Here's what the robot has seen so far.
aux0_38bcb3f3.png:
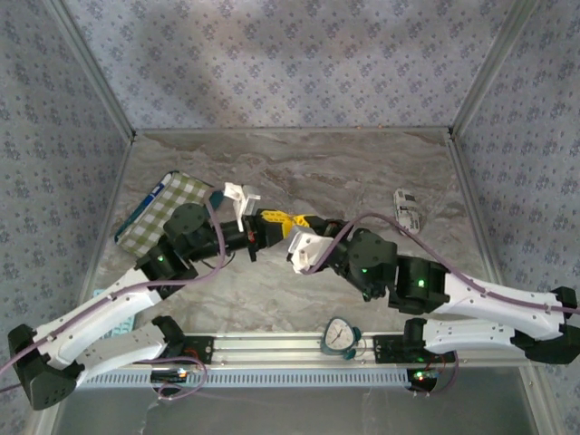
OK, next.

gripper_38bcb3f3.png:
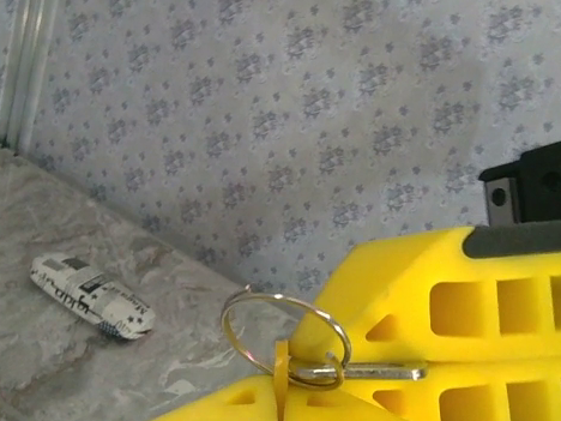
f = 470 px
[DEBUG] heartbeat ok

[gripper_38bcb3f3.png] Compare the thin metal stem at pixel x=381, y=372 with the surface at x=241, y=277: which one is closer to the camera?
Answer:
the thin metal stem at pixel x=381, y=372
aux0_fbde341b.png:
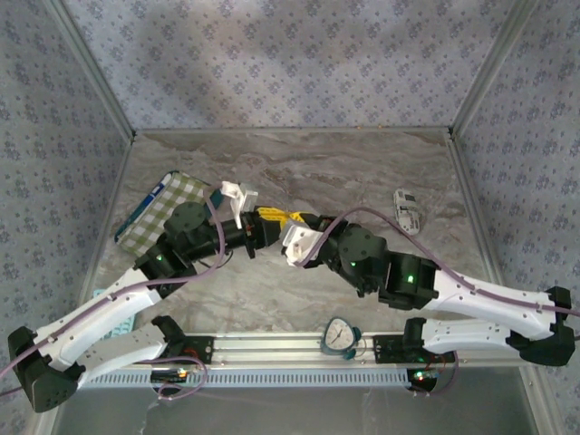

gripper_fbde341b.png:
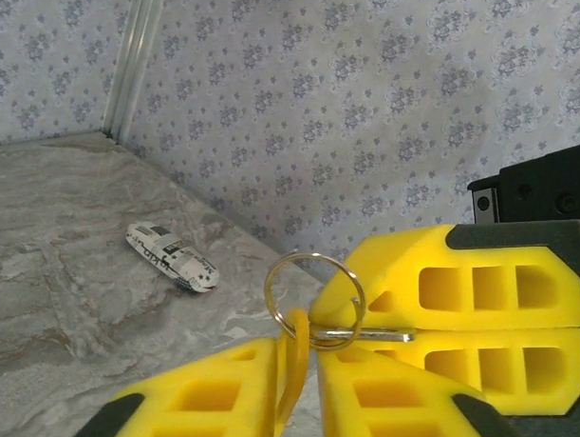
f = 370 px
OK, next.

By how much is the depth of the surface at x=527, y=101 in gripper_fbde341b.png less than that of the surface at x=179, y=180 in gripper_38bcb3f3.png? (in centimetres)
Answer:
21.5 centimeters
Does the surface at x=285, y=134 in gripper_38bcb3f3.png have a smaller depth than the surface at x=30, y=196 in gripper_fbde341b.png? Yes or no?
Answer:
no
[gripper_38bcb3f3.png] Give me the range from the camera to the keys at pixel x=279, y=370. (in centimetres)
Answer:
8.3 centimeters
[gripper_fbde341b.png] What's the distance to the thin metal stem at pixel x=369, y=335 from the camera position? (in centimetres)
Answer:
8.5 centimeters
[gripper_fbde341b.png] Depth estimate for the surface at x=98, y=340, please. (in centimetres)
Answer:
43.6 centimeters
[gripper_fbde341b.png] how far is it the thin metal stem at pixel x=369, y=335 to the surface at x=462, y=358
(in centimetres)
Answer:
2.4 centimeters
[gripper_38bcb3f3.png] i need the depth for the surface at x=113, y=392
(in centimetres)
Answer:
47.8 centimeters
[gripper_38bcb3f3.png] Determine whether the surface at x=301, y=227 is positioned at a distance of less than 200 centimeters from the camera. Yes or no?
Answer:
yes
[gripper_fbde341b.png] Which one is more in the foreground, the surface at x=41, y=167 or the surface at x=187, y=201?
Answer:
the surface at x=41, y=167
